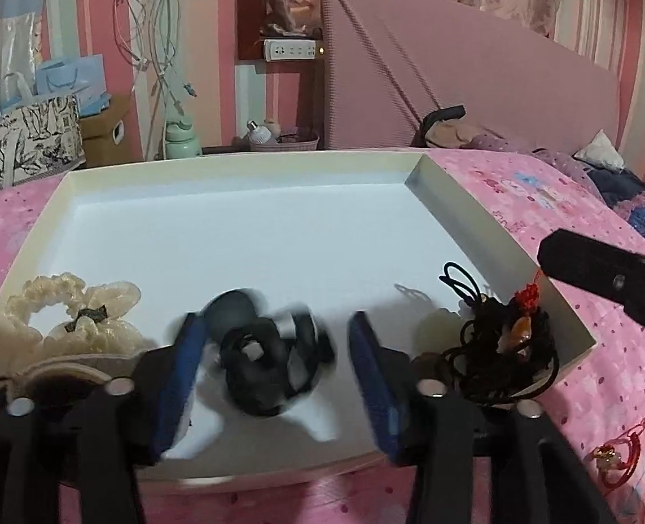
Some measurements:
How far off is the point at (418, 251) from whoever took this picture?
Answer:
approx. 242 millimetres
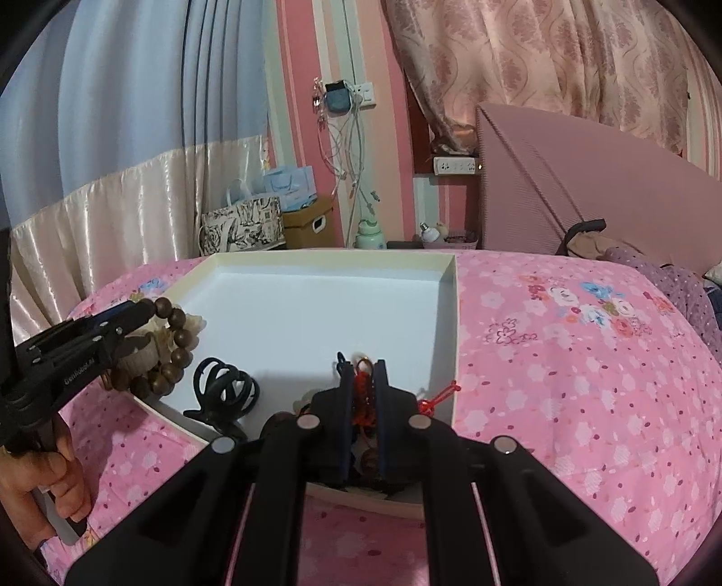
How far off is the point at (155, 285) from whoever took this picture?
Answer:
approx. 382 millimetres
